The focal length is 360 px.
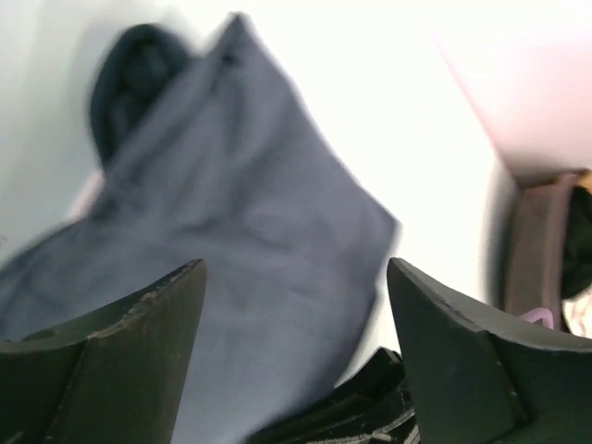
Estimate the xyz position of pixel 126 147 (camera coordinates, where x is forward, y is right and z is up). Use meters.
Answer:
(0.177, -0.083, 0.034)

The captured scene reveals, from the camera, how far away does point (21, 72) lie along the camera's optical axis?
6.61 inches

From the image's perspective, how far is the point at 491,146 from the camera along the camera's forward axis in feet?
2.038

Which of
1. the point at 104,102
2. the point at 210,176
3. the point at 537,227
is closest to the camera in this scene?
the point at 104,102

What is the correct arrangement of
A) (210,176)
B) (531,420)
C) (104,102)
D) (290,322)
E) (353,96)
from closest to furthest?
(531,420) → (104,102) → (210,176) → (290,322) → (353,96)

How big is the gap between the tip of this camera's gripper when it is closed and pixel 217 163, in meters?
0.086

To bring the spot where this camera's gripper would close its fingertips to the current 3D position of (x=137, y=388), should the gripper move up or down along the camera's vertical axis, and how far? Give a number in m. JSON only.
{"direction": "down", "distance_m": 0.025}

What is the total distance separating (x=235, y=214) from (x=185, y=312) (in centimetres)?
10.4

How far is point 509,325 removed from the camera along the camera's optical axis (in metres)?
0.078

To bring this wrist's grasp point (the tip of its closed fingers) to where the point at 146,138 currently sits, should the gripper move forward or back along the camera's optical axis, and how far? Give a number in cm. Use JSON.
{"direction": "forward", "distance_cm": 3.1}

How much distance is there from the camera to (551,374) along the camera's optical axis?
0.171ft

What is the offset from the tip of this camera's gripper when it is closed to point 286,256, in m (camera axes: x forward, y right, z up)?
(0.092, -0.004, -0.009)

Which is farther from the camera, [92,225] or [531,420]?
[92,225]

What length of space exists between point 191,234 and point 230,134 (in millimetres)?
62

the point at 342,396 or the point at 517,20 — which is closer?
the point at 342,396

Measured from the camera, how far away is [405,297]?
0.124m

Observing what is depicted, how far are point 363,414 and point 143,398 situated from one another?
20.5 cm

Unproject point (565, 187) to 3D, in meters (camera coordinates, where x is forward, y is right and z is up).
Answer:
(0.603, 0.465, 0.049)

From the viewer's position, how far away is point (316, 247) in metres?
0.259

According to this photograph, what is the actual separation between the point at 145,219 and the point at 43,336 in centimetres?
12.4

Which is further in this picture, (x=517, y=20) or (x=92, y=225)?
(x=517, y=20)

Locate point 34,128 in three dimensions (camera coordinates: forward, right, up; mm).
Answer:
(172, -126, 43)

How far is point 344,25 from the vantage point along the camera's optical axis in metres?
0.323

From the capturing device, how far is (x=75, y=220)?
0.184 m

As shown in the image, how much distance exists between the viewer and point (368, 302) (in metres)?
0.302

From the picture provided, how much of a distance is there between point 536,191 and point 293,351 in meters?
0.610
